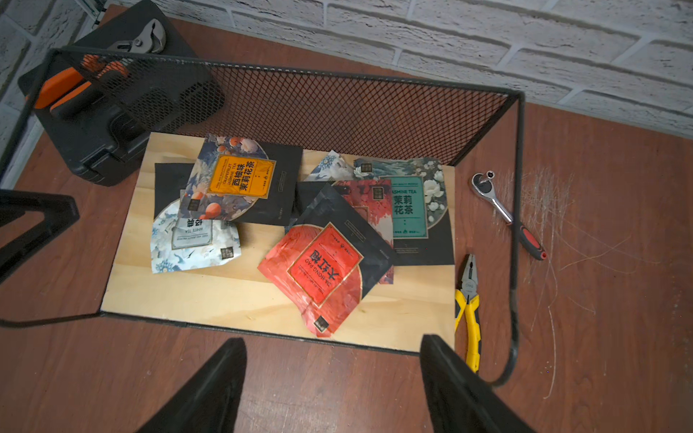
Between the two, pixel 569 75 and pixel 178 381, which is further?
pixel 569 75

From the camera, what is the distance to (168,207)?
214 millimetres

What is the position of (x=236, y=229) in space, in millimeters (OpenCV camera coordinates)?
(-97, 10, 210)

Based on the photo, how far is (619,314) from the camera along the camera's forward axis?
387mm

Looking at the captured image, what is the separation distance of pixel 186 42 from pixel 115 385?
49.6 cm

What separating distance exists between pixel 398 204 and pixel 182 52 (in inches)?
17.42

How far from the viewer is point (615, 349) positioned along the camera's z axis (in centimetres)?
37.5

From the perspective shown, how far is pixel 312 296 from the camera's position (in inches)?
7.78

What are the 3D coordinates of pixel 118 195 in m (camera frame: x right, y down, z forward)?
(-0.364, -0.031, 0.373)

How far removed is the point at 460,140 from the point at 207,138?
0.231m

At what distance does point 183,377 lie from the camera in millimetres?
329

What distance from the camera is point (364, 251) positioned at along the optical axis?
0.204 meters

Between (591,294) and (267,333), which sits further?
(591,294)

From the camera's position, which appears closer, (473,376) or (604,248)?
(473,376)

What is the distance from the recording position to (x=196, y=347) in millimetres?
337

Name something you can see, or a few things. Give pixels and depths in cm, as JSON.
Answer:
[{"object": "red sachet", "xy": [318, 270], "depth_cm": 20.0}, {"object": "tea bags", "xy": [240, 180], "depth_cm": 21.3}, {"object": "shelf", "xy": [186, 292], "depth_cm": 20.2}]

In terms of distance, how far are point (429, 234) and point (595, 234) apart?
390mm

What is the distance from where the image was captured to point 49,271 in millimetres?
344
